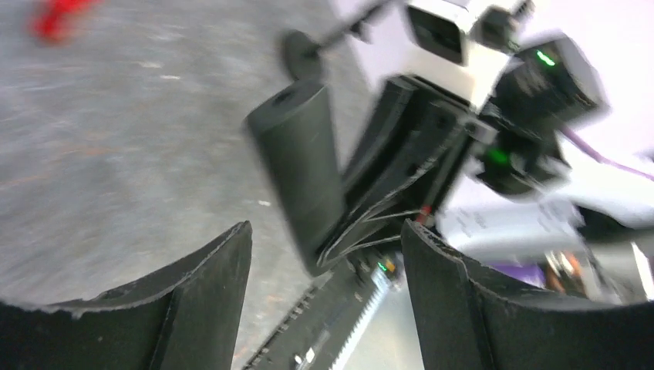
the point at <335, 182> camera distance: 18 cm
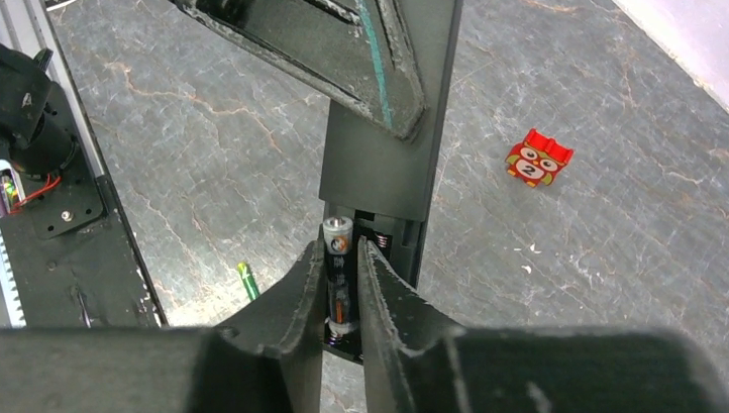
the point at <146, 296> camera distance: 43 cm
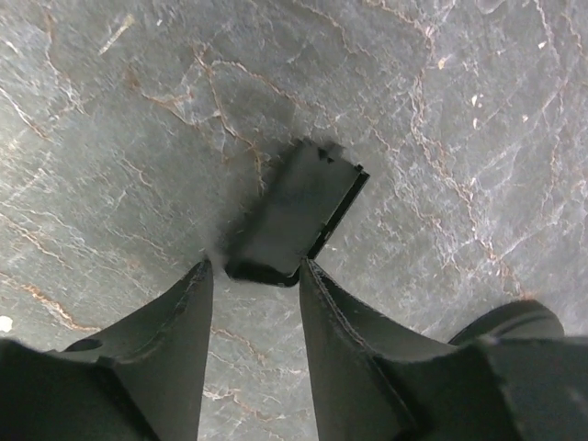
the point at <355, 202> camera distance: 17 cm
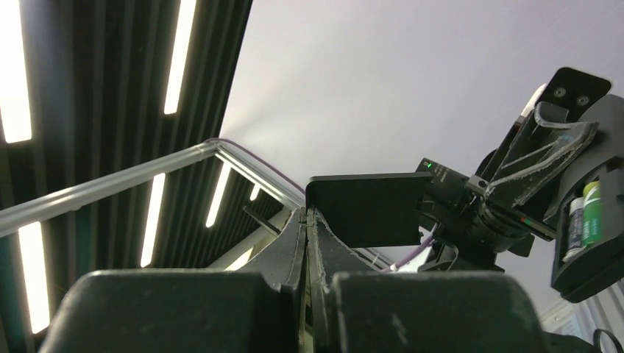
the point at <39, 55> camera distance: 162 cm
